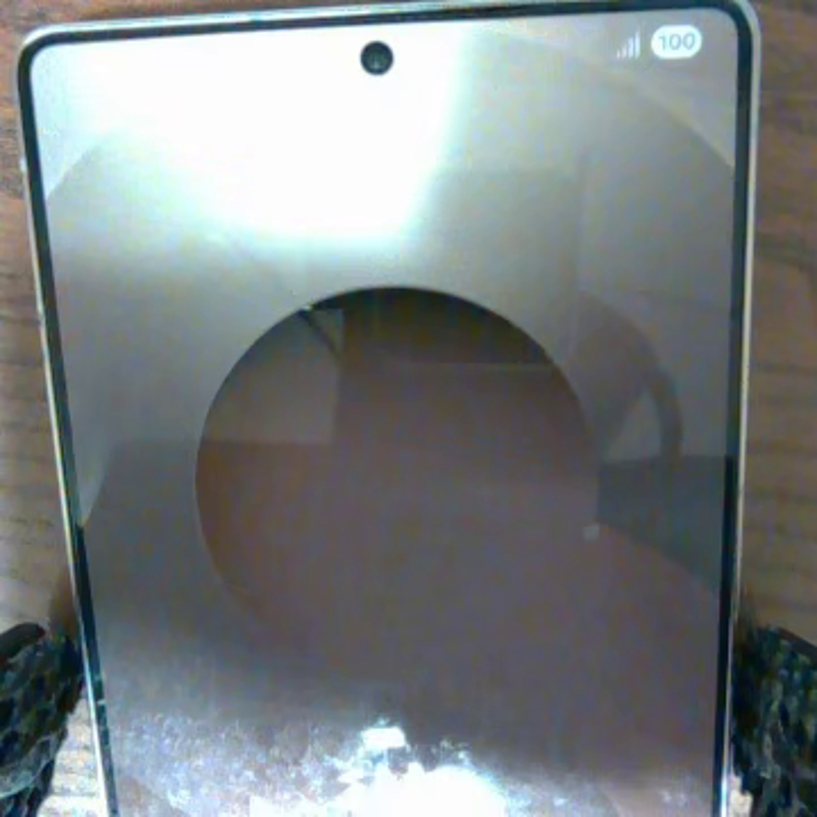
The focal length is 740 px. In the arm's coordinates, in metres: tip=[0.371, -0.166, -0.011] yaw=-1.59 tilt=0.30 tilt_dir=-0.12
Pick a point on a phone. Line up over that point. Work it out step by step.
Phone: pixel (391, 207)
Going straight down, the gripper lands at: (398, 670)
Gap right in the image: about -0.001 m
Gap up in the image: about 0.058 m
Image right, in the arm's axes = (cos(yaw), sin(yaw)) = (cos(-1.59), sin(-1.59)) = (-0.019, -1.000)
Image up, in the arm's axes = (-sin(yaw), cos(yaw)) = (1.000, -0.019)
Move = gap right * image right + gap up * image up = -0.001 * (-0.019, -1.000) + 0.058 * (1.000, -0.019) = (0.058, 0.000) m
Target = tip + move = (0.371, -0.166) + (0.058, 0.000) = (0.429, -0.166) m
Length of the move = sqrt(0.058^2 + 0.000^2) = 0.058 m
Lined up before moving (within 0.02 m)? 0.058 >= 0.02, so no
